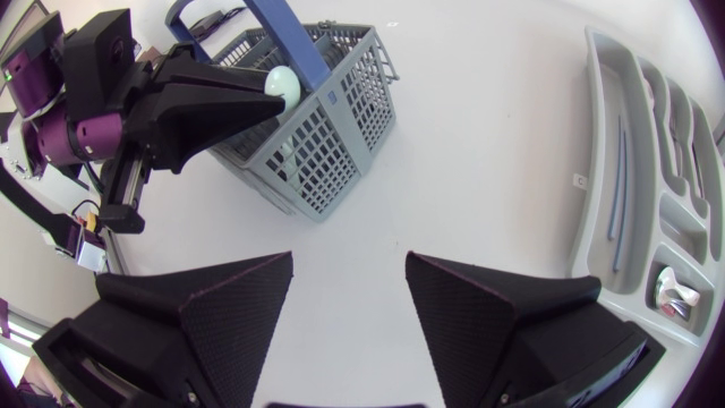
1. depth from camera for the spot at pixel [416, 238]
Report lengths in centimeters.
21.4 cm.
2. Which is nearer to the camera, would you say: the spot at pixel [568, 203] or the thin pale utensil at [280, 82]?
The thin pale utensil at [280, 82].
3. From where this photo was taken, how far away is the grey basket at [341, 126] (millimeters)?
199 mm.
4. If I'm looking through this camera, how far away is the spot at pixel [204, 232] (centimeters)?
29.8 cm.
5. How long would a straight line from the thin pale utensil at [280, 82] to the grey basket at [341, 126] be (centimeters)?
6.5 cm.
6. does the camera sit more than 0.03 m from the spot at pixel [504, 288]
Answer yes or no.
Yes.
